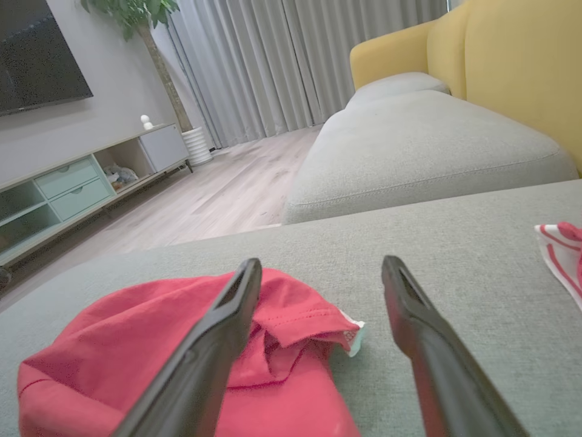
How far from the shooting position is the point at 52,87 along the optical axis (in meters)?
2.252

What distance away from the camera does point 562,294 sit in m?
0.173

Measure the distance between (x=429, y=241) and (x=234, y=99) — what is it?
154.56 inches

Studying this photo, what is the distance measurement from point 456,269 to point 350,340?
4.50 inches

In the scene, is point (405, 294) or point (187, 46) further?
point (187, 46)

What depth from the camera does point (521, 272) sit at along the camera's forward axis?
0.200 m

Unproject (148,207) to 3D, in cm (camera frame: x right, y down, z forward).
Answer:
(-109.0, -7.5, 240.3)

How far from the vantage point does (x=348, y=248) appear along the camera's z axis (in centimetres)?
30.5

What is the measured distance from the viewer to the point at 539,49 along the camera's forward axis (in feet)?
2.004

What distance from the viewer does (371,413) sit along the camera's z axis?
5.87 inches

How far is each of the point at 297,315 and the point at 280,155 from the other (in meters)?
2.608

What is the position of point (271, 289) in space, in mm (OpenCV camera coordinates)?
(-12, 45, 185)

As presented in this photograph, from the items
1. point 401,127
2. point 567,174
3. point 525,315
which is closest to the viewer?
point 525,315

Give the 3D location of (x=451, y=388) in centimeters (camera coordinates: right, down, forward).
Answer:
(3.3, 3.5, 5.6)

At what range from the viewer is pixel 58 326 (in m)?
0.353

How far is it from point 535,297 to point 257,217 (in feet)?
4.576

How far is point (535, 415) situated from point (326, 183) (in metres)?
0.522

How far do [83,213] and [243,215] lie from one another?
1200 millimetres

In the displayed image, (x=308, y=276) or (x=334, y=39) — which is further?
(x=334, y=39)

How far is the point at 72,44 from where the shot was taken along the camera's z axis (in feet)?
8.376

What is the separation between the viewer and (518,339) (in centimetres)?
15.7

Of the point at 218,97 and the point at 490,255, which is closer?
the point at 490,255

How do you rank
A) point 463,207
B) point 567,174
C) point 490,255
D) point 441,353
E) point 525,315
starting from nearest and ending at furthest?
point 441,353
point 525,315
point 490,255
point 463,207
point 567,174
